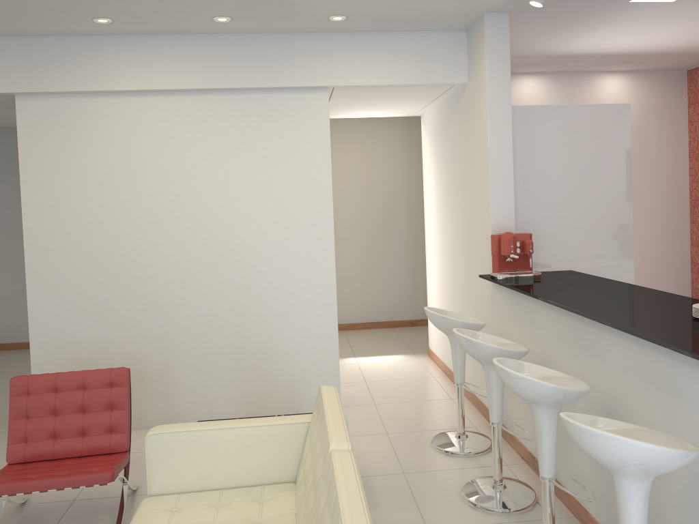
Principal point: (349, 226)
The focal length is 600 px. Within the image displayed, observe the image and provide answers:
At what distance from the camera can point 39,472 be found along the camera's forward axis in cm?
335

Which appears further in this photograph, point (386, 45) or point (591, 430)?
point (386, 45)

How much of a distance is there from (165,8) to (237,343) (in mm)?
2645

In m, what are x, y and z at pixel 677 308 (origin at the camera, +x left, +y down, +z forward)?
(-1.63, 0.41, 3.00)

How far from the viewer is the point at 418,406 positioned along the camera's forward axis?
208 inches

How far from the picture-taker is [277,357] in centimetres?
506

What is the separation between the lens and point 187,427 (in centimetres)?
291

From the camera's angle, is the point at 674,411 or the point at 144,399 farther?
the point at 144,399

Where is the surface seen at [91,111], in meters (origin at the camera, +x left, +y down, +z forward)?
(2.07, -0.92, 4.85)

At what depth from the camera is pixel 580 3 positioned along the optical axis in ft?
14.6

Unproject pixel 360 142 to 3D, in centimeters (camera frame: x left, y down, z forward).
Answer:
(-15, -119, 852)

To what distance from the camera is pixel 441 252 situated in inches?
243

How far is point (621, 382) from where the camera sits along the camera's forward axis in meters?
2.84

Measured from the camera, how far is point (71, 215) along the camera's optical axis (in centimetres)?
486

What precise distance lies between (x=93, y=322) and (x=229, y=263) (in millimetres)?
1189

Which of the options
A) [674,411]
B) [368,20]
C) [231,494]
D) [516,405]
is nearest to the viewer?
[674,411]

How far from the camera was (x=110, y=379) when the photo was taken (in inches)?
149

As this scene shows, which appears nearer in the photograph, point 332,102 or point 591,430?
point 591,430

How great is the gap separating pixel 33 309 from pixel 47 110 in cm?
160

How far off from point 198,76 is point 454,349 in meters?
2.91

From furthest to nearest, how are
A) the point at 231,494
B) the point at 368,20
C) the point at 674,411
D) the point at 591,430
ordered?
the point at 368,20 > the point at 231,494 > the point at 674,411 > the point at 591,430

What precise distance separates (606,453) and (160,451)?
6.51ft

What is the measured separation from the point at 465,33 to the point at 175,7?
2.33m
